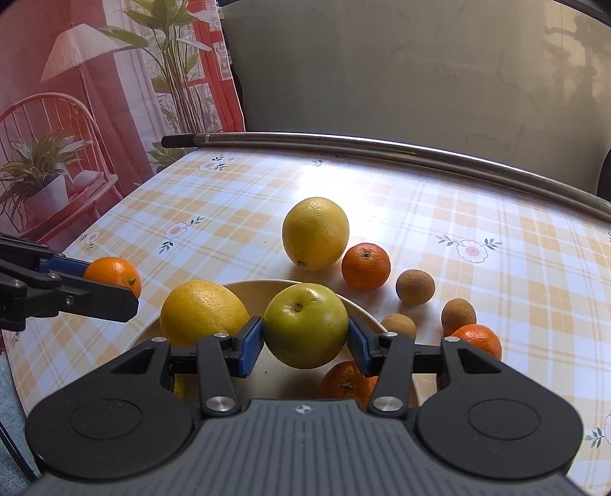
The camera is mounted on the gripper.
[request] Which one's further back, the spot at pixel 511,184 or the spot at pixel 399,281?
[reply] spot at pixel 511,184
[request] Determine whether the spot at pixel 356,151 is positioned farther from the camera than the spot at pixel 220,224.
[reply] yes
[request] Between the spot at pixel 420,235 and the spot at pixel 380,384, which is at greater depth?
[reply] spot at pixel 420,235
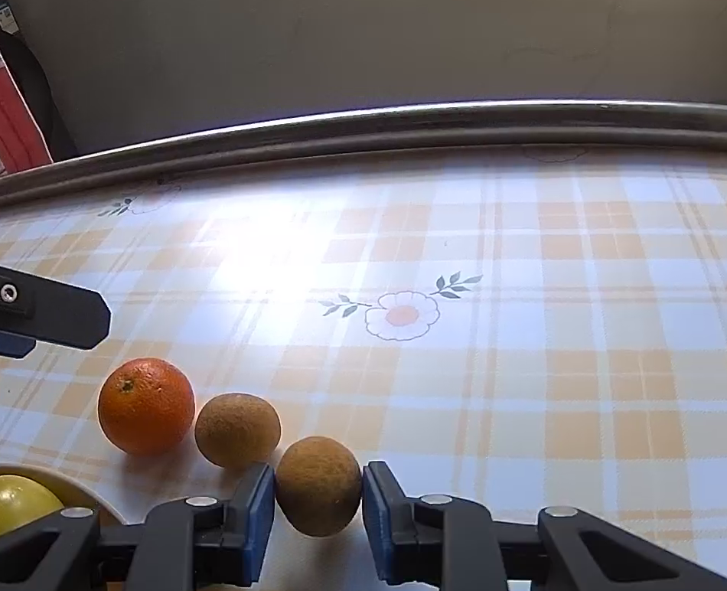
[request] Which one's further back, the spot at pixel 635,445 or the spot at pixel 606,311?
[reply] spot at pixel 606,311
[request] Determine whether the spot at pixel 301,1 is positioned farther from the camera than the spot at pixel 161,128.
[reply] no
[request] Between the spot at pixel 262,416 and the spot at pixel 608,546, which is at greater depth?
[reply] spot at pixel 262,416
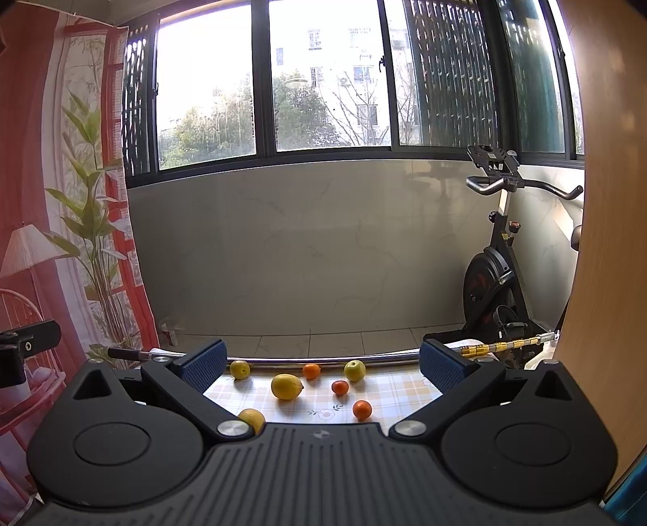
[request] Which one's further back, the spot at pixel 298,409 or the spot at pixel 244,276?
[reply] spot at pixel 244,276
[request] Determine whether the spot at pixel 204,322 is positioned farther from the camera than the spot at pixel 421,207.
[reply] yes
